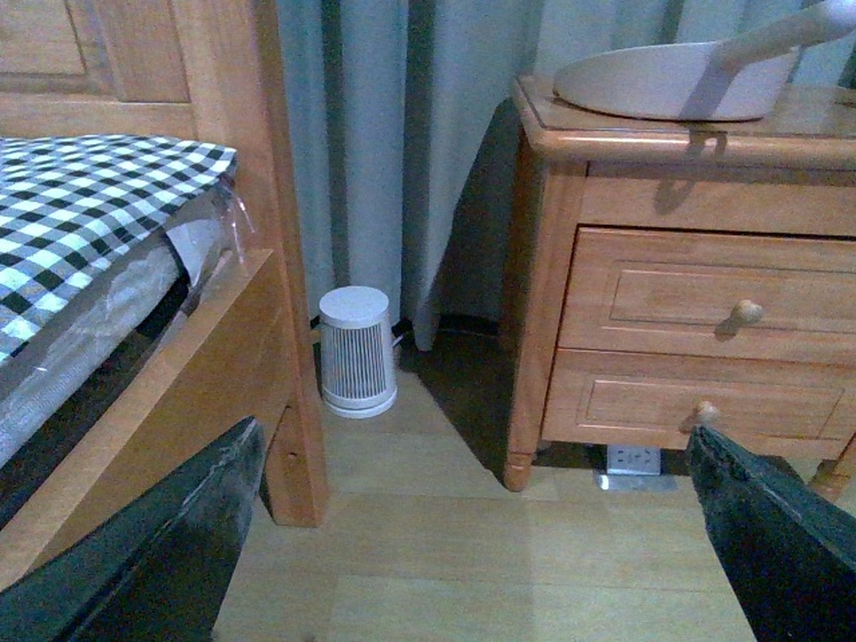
| finger-to-black-and-white checked cover at 79,201 gap | 30 cm. |
